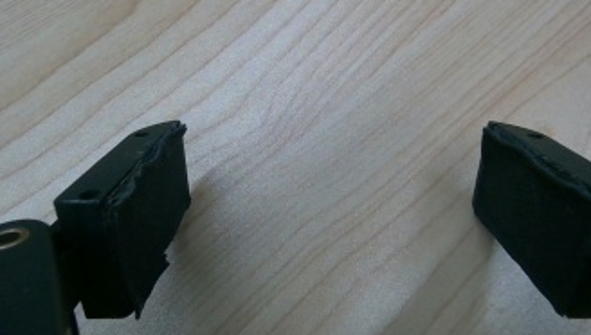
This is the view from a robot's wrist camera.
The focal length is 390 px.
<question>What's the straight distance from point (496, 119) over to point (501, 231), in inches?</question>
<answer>Approximately 1.6 inches</answer>
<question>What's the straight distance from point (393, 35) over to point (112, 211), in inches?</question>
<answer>Approximately 3.9 inches</answer>
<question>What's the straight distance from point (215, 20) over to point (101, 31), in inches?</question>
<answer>Approximately 1.4 inches</answer>
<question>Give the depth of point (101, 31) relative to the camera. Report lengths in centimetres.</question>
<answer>Approximately 12.6 centimetres</answer>
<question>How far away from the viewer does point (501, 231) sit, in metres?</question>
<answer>Approximately 0.084 metres</answer>
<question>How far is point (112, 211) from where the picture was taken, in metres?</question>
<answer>Approximately 0.064 metres</answer>
